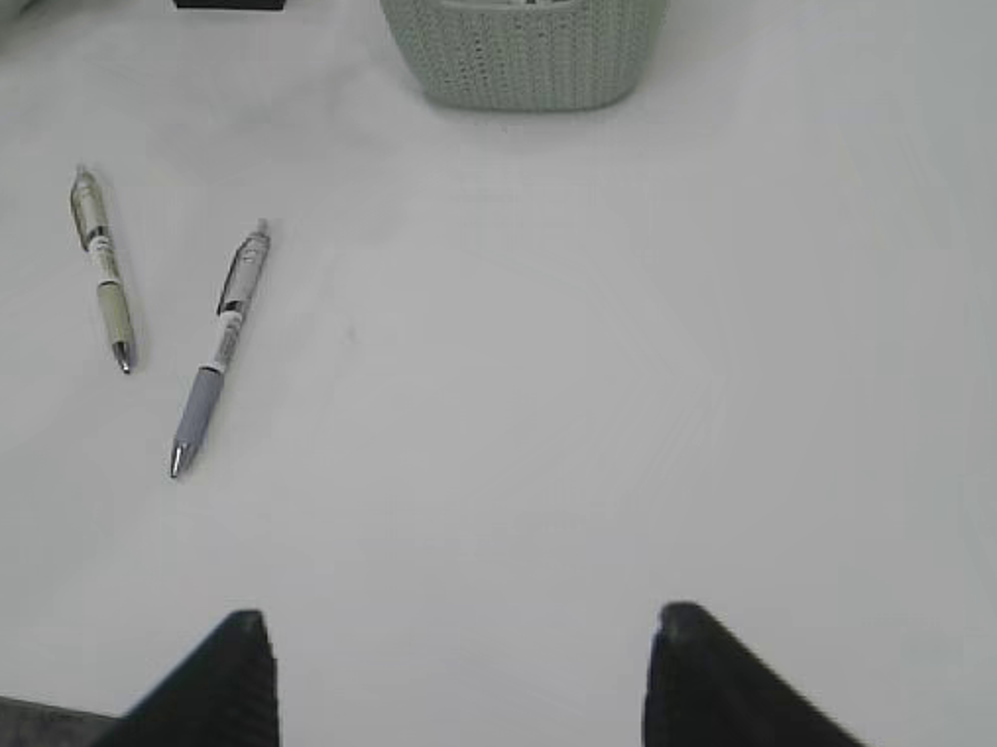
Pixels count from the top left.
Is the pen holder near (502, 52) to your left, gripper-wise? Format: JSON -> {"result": false}
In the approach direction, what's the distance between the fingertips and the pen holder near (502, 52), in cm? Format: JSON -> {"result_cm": 41.2}
